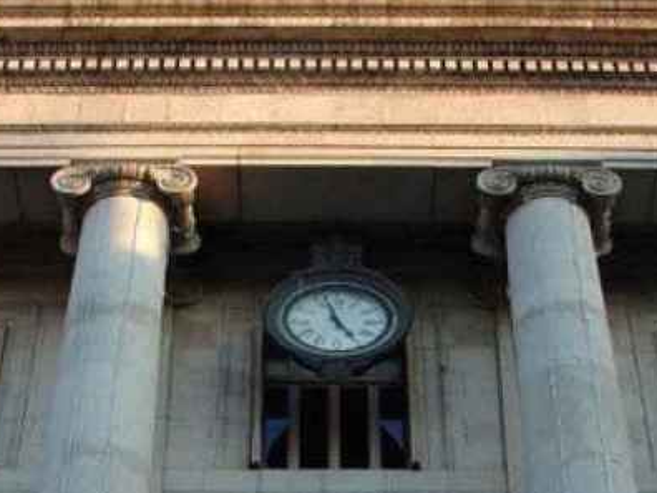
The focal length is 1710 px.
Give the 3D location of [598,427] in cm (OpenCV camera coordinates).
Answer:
(288, 193, 1827)

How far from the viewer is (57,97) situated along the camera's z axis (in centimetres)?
2205

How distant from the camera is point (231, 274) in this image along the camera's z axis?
73.5 ft

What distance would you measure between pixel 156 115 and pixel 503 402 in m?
5.68

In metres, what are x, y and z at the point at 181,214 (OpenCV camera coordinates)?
(-1.81, -0.39, 21.11)

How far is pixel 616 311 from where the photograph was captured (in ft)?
72.4

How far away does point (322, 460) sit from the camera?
20.9 meters

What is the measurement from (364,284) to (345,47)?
126 inches

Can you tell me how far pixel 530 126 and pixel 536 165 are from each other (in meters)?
0.78

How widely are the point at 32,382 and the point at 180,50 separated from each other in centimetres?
465

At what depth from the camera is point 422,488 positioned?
66.0ft

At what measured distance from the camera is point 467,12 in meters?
21.9

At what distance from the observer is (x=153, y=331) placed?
19.6m

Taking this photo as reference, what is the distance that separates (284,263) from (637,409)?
4941 millimetres

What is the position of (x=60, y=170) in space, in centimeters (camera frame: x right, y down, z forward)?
(-330, -94, 2114)

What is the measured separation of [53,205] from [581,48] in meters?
7.08

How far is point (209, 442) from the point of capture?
2066 cm

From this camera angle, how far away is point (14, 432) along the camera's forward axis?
20887 millimetres
